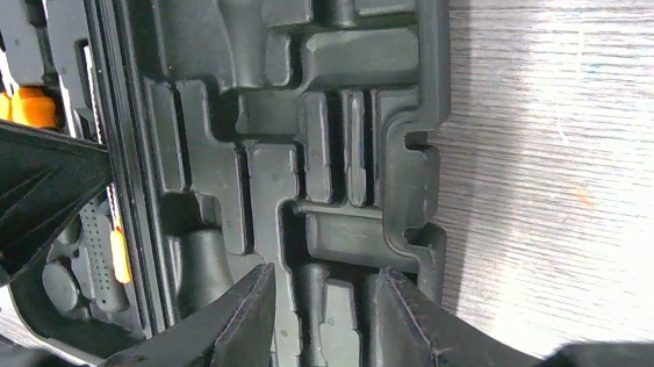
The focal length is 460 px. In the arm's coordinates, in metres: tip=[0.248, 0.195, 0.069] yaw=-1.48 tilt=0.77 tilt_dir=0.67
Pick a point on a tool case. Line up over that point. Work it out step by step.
Tool case: at (259, 78)
Where the gripper would land: (381, 236)
Error right in the picture ≈ -0.053 m
Error up in the picture ≈ 0.065 m
Picture right, in the arm's axes = (cos(yaw), sin(yaw)) = (cos(-1.48), sin(-1.48)) = (0.091, -0.996)
Picture up, in the arm's axes = (-sin(yaw), cos(yaw)) = (0.996, 0.091)
Move = error right · picture right + error up · picture up = -0.053 · (0.091, -0.996) + 0.065 · (0.996, 0.091) = (0.060, 0.059) m
Goal = tip + move = (0.248, 0.195) + (0.060, 0.059) = (0.308, 0.254) m
Distance to move = √(0.060² + 0.059²) = 0.084 m
Lined up before moving (within 0.02 m)? 0.084 ≥ 0.02, so no
